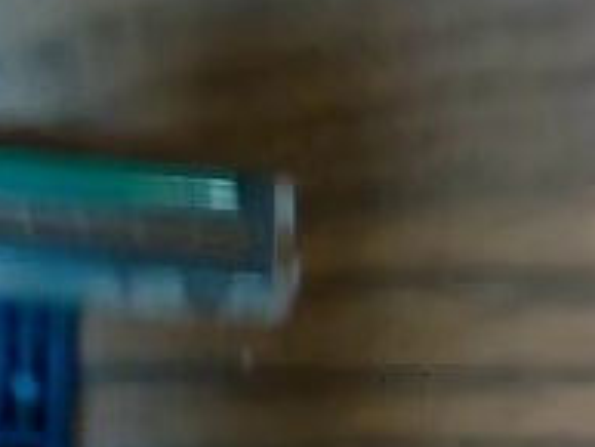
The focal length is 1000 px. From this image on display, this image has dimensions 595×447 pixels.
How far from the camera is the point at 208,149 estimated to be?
0.097 m

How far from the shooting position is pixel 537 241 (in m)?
0.104

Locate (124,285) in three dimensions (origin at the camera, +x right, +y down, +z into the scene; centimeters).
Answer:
(-1.4, 0.5, 8.0)

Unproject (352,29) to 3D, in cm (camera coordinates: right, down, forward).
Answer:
(0.4, -1.7, 9.7)

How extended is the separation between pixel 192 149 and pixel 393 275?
0.023 meters

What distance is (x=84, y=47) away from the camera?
93mm

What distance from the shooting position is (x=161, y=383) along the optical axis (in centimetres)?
10.1

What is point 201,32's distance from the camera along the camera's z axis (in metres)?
0.095

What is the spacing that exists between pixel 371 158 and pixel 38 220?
0.112 ft

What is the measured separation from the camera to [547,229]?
0.104 metres

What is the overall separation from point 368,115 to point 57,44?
1.17 inches

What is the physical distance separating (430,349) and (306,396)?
0.042 feet

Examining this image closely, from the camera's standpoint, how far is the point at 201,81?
0.096 m

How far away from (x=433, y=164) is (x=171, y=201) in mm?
29

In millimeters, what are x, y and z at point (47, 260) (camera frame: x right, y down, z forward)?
(-20, 3, 78)

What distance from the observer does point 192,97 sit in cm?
9.6

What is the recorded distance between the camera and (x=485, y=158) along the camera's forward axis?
0.332ft

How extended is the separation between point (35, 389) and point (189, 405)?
0.016 m
